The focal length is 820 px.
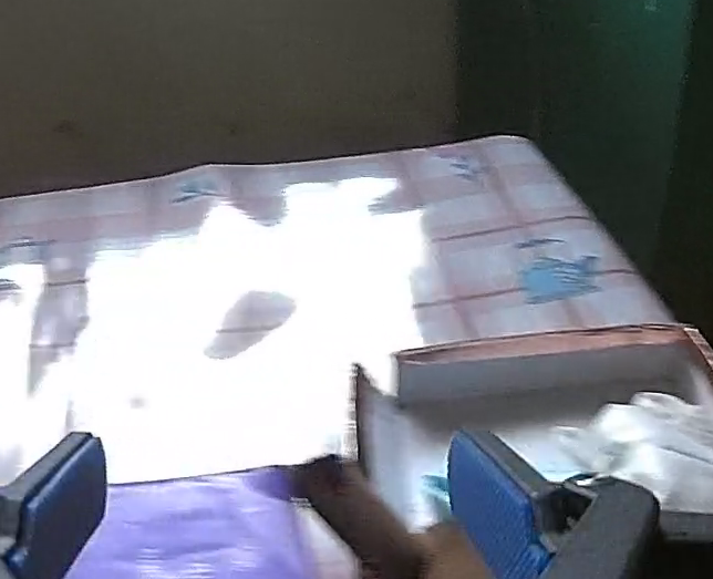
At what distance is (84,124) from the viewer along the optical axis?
1.174 meters

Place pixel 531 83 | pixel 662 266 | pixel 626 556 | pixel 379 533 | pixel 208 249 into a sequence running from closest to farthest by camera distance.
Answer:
pixel 626 556, pixel 379 533, pixel 208 249, pixel 662 266, pixel 531 83

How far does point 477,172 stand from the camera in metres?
0.635

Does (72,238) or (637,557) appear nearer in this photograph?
(637,557)

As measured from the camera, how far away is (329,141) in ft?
4.319

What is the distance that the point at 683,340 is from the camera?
42.6 centimetres

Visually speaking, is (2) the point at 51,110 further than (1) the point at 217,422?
Yes

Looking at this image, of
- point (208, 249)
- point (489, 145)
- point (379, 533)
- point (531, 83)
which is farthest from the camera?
point (531, 83)

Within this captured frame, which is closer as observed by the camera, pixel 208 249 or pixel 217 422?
pixel 217 422

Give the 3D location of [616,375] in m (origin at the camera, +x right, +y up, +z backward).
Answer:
(0.142, -0.048, -0.432)

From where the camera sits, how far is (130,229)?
587 millimetres

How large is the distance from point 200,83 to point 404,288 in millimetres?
783

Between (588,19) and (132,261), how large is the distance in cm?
59.5

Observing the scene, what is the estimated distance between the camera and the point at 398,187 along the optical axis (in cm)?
62.1

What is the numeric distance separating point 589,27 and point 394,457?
647 millimetres

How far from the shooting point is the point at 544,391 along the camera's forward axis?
0.432 meters

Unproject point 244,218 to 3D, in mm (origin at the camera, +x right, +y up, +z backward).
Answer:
(-81, 51, -594)

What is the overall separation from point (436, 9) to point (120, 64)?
0.495 meters

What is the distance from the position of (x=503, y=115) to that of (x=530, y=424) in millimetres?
819

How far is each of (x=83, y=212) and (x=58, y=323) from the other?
5.35 inches

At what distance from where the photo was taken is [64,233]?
585mm

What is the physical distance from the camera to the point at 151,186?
2.079ft

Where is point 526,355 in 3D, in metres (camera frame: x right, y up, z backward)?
(0.090, -0.035, -0.427)
